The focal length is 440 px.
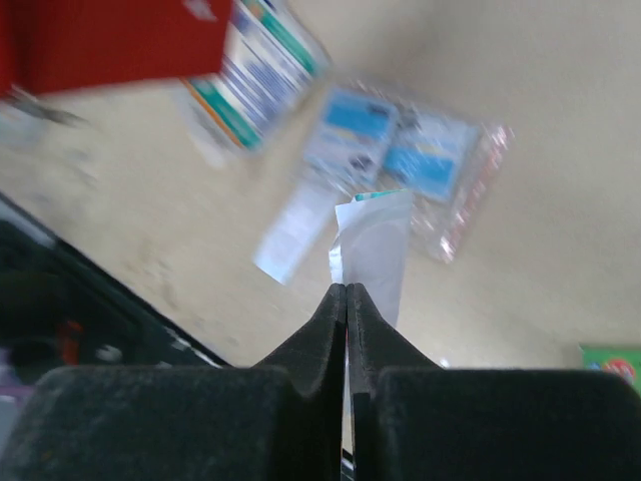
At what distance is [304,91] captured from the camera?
1.004ft

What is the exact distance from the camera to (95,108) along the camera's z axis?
0.392 meters

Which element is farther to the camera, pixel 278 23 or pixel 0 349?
pixel 0 349

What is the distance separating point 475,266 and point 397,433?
0.256 metres

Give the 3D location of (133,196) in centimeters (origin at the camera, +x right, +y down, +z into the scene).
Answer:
(-15.7, -3.7, 38.0)

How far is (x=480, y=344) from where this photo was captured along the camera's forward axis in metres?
0.270

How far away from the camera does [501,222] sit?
262 millimetres

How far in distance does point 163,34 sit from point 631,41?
24.3cm

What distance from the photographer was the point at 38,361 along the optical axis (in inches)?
15.67

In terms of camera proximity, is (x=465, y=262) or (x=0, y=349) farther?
(x=0, y=349)

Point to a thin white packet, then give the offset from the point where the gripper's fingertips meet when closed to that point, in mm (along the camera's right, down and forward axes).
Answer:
(375, 246), offset (9, -16, -7)

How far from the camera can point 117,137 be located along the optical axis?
0.383 metres

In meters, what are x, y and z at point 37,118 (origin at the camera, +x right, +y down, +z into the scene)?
(-0.259, -0.112, 0.417)

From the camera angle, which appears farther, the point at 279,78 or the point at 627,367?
the point at 279,78

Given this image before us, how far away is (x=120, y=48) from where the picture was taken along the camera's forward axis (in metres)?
0.166

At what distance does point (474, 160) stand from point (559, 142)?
5.0cm

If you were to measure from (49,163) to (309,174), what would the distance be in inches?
10.46

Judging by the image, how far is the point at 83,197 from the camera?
1.323 feet
